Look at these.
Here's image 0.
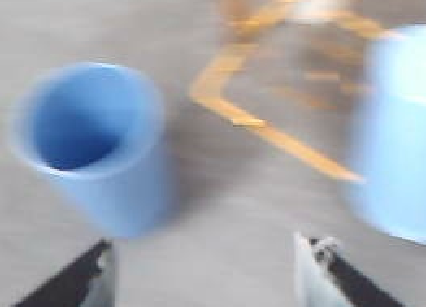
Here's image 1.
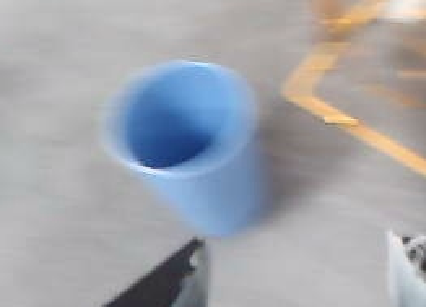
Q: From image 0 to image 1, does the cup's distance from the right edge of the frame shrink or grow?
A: shrink
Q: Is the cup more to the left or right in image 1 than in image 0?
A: right
